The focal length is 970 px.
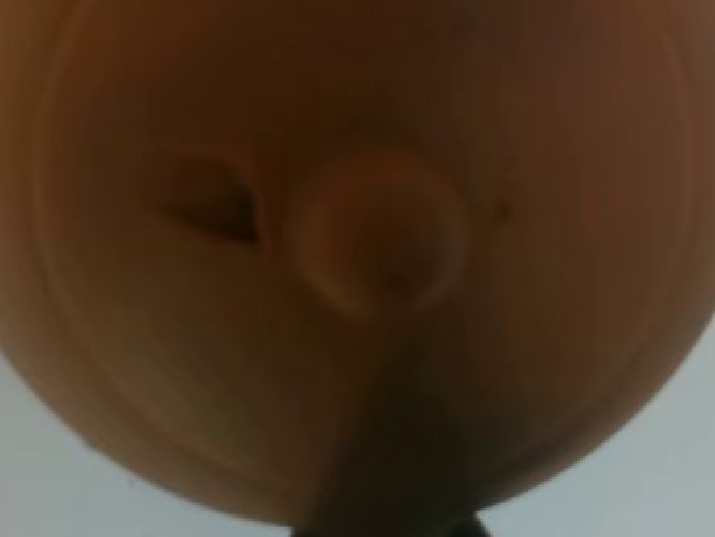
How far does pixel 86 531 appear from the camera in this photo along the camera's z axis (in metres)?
0.40

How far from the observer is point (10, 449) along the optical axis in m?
0.41

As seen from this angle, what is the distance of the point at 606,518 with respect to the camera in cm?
39.6

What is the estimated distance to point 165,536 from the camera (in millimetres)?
383

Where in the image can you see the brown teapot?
(348, 197)

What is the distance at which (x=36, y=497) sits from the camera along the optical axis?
0.41 meters

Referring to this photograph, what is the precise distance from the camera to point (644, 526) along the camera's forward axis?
1.288ft
